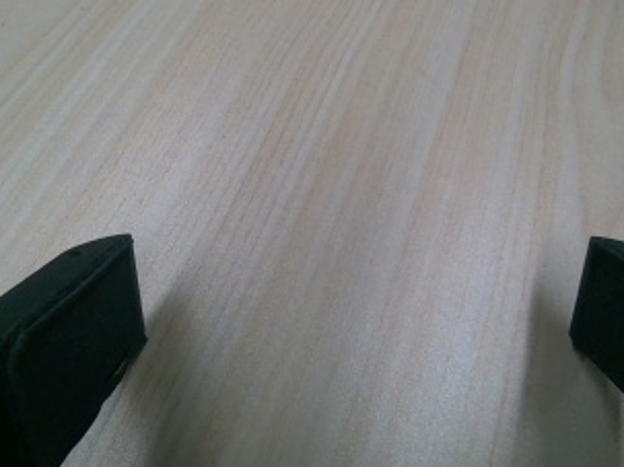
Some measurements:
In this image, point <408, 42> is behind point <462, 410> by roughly 0.045 m.
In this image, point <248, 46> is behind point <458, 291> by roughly 0.034 m.
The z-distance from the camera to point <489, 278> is 0.102 m.
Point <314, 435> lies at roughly 0.089 m from the camera.
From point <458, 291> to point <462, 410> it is 0.025 m.
